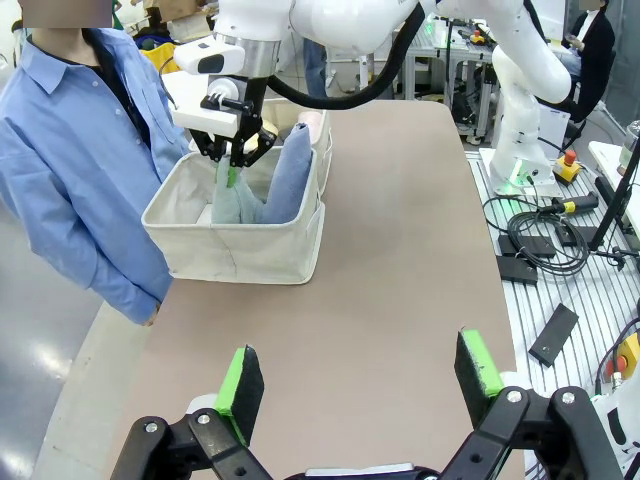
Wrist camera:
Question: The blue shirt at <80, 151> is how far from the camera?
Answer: Around 56.0 centimeters

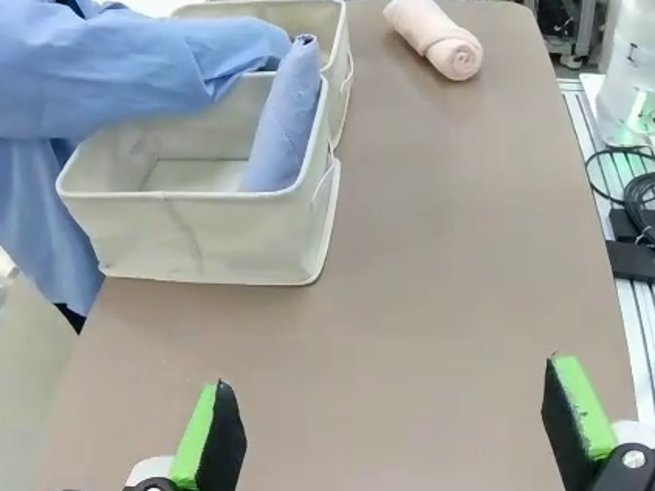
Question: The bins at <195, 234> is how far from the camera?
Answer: Around 57.2 centimeters

